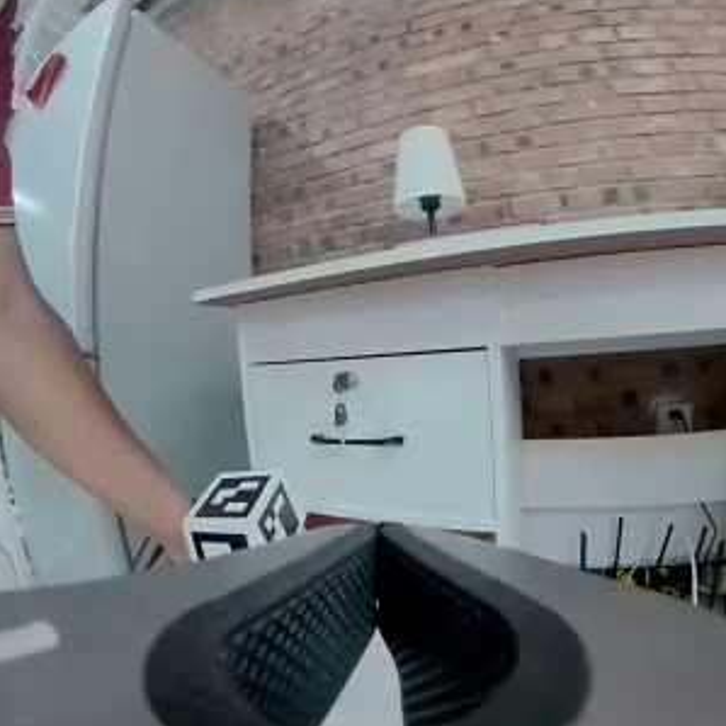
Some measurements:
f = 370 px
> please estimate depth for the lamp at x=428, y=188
70.8 centimetres
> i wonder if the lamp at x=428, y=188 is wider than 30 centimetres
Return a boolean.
false
